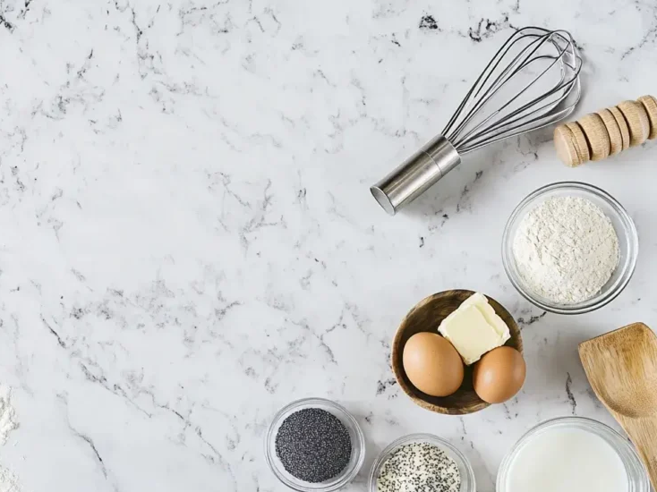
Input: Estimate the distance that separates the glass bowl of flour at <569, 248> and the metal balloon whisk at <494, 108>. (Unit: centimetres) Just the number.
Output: 13.6
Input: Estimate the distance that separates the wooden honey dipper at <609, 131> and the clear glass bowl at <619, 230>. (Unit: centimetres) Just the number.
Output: 8.5
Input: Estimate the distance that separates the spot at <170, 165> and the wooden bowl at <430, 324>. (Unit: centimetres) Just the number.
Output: 25.9
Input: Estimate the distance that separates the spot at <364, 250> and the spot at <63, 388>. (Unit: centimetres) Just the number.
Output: 28.6
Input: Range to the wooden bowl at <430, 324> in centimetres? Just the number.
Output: 91.1
